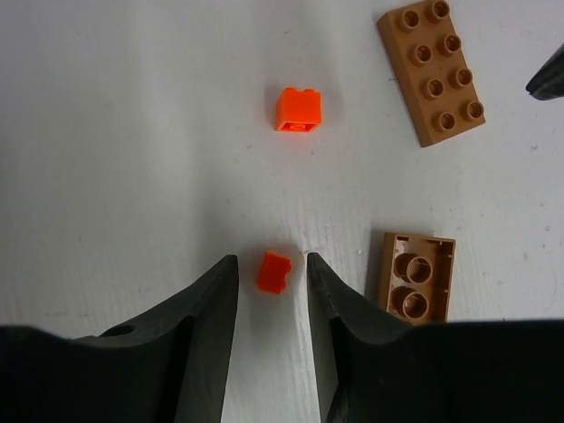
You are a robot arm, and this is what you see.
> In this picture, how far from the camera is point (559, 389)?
Roughly 3.0 cm
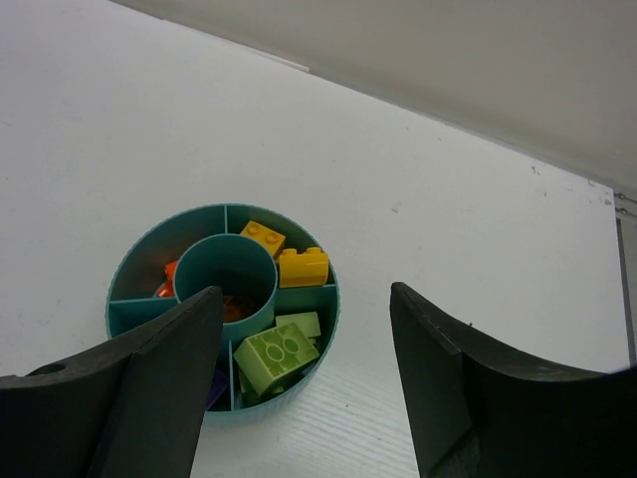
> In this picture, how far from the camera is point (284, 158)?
Roughly 46.1 cm
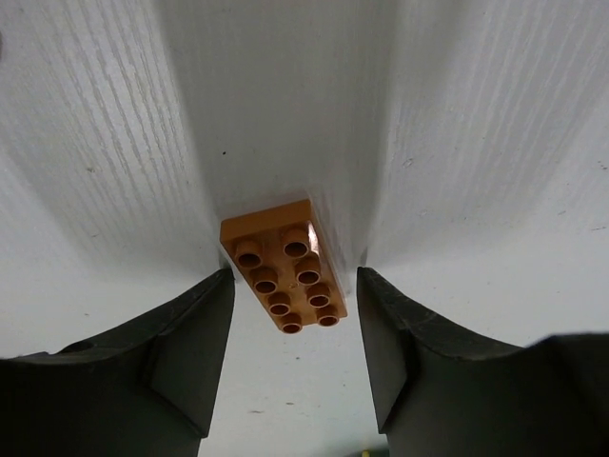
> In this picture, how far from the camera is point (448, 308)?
Roughly 18.0 cm
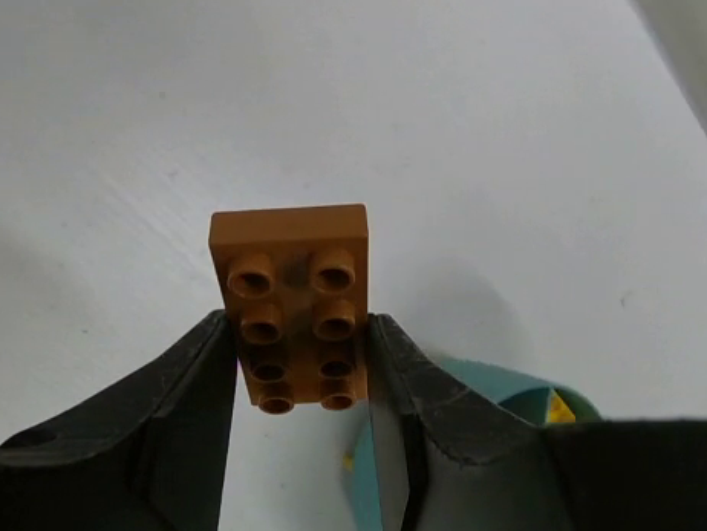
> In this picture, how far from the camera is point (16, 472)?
Roughly 4.2 cm
